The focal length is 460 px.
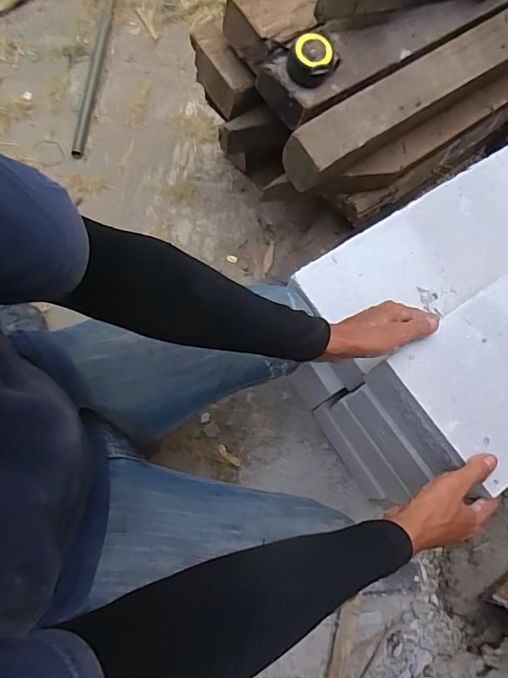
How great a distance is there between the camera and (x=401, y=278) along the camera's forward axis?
2.282 feet

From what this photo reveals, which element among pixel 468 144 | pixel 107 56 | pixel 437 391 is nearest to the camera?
pixel 437 391

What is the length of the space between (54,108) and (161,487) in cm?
96.0

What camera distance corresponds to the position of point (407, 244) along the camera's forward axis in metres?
0.713

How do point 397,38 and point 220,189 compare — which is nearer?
point 397,38

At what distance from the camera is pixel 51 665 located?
0.855 ft

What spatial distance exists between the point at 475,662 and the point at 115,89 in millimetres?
1359

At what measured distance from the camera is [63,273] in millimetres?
332

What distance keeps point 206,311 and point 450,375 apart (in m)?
0.306

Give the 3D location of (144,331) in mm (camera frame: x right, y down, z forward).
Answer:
(-107, -7, 451)

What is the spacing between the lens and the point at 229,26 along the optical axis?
71.8cm

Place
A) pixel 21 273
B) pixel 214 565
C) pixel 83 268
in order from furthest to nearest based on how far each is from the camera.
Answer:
pixel 214 565
pixel 83 268
pixel 21 273

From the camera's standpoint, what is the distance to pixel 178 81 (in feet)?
3.721

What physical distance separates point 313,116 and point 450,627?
2.834 feet

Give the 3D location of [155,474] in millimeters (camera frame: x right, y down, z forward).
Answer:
(-128, 176, 601)

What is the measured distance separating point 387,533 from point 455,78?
27.70 inches

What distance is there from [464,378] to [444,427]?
0.067 meters

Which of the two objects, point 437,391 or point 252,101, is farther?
point 252,101

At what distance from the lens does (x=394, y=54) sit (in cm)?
73.1

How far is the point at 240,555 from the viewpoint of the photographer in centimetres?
41.1

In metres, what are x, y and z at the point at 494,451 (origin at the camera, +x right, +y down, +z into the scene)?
(0.274, 0.128, 0.525)

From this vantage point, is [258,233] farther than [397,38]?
Yes

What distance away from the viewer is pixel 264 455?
0.874 meters
